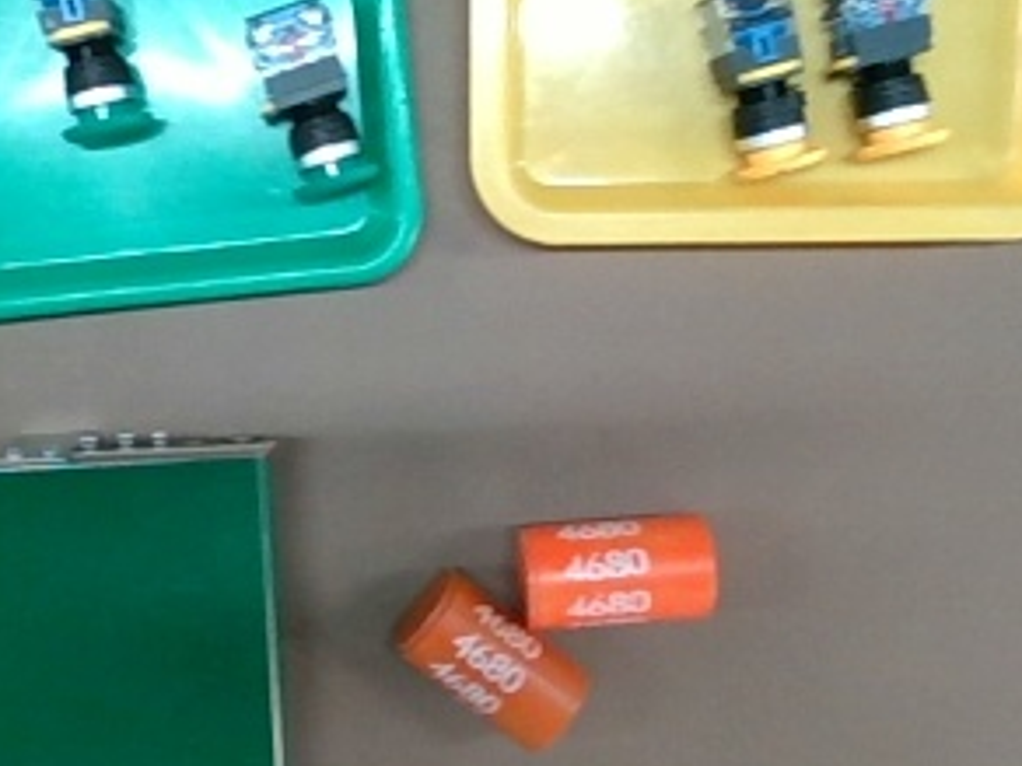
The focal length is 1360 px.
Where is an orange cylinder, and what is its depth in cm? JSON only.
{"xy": [456, 634], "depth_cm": 59.3}
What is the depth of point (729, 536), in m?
0.622
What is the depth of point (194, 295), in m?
0.581
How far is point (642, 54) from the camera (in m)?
0.582
